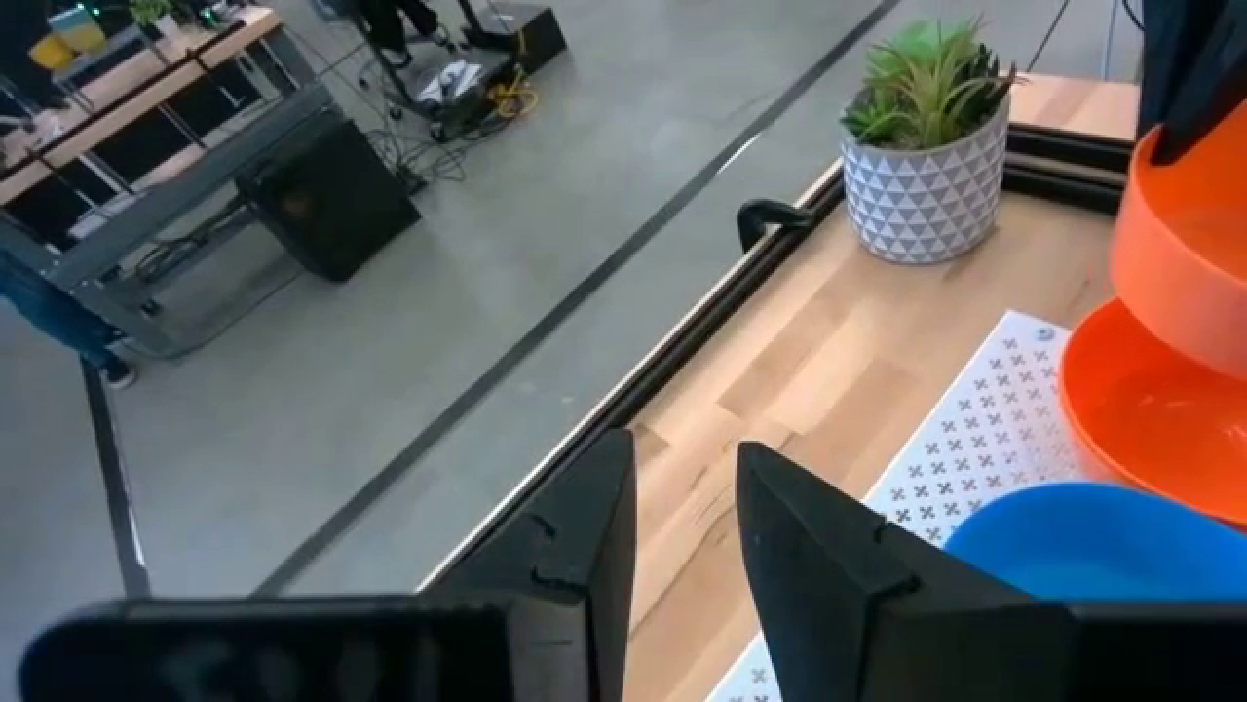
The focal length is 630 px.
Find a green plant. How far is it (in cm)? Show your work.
Location: (932, 90)
Opposite edges: (897, 38), (952, 138)
Span in pixels = √((952 - 897)² + (138 - 38)²) = 114 px
Real span ≈ 9.3 cm
Distance = focal length × real span / span in pixels = 630 × 9.3 / 114 = 51.4 cm
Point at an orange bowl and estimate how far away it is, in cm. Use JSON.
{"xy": [1154, 408], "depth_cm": 28.6}
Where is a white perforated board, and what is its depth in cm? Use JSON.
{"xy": [988, 447], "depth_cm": 31.7}
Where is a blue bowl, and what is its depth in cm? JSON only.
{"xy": [1076, 539], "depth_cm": 25.2}
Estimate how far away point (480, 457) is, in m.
1.751
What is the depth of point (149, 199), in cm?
233.0
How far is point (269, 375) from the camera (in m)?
2.340
